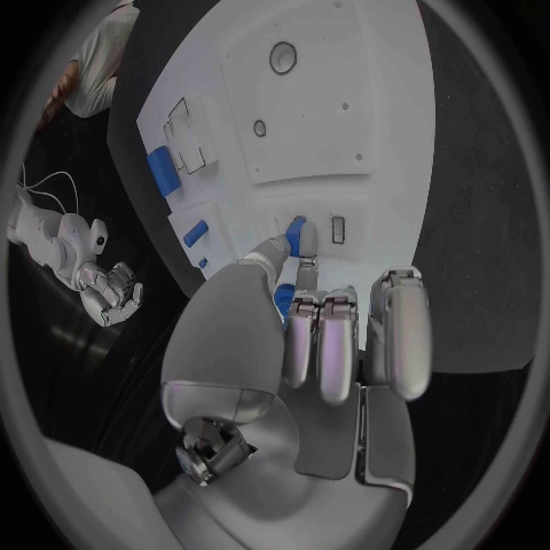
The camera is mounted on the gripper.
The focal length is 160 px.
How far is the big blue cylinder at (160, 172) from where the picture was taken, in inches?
~6.7 in
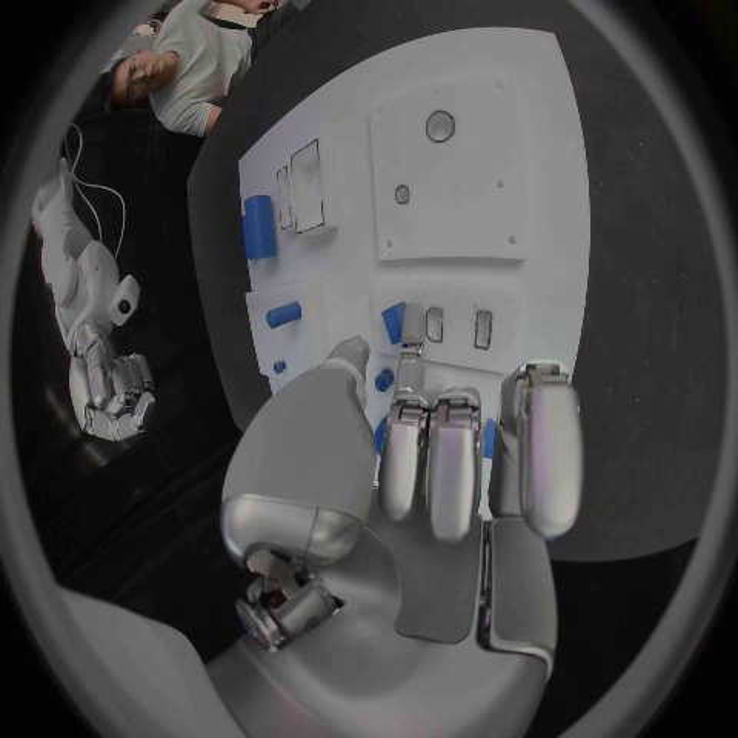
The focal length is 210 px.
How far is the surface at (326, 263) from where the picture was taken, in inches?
~7.6 in
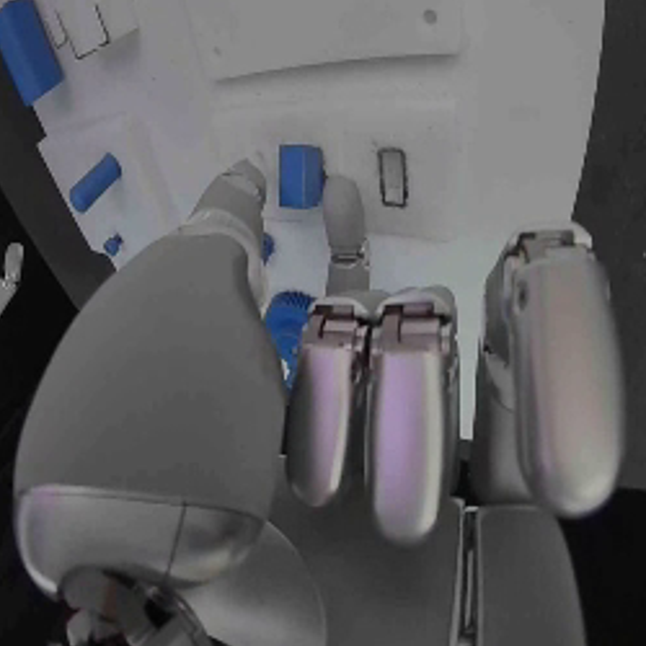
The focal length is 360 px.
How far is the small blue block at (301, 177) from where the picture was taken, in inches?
~5.4 in
